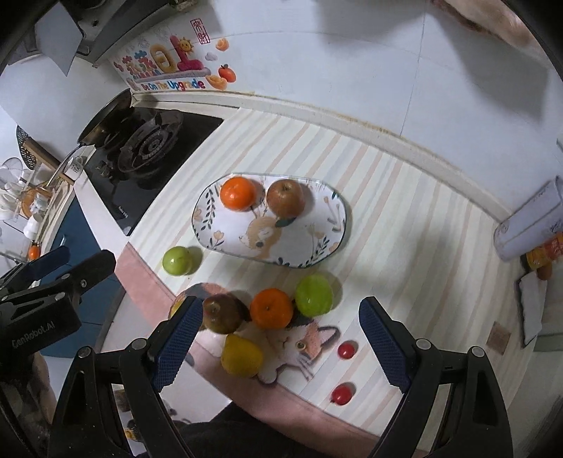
Is the brown fruit near column 284, row 197 narrow enough relative to a 3 centimetres gripper opening?
Answer: no
To get to the small red fruit near column 341, row 396, what vertical direction in the photo does the brown fruit near column 284, row 197 need to move in?
Answer: down
vertically in the picture, does the small red fruit near column 341, row 396 go down or up to reach the flower-patterned plate near column 299, row 242?
Answer: up
